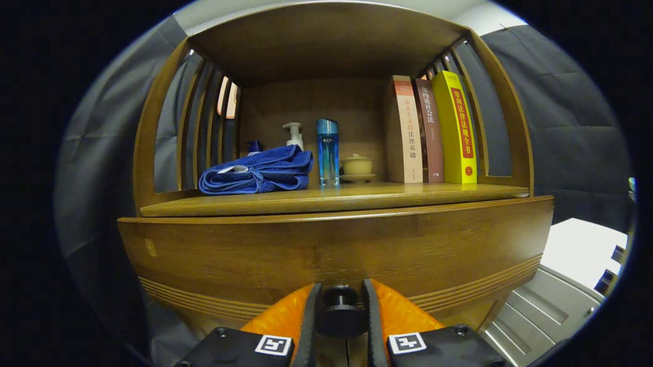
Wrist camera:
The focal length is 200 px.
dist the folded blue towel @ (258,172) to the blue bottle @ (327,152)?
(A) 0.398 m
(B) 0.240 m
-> B
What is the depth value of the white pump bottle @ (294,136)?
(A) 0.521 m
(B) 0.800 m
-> A
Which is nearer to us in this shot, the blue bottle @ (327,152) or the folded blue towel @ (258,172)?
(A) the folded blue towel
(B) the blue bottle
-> A
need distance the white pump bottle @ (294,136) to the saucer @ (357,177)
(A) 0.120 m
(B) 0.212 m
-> B
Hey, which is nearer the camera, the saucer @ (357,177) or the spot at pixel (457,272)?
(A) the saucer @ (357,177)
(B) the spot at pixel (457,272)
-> B
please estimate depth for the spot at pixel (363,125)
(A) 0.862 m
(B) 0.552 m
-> B
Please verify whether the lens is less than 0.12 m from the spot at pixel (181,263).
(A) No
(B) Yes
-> A
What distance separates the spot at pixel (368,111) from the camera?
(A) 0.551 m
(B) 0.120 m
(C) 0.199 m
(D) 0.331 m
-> A
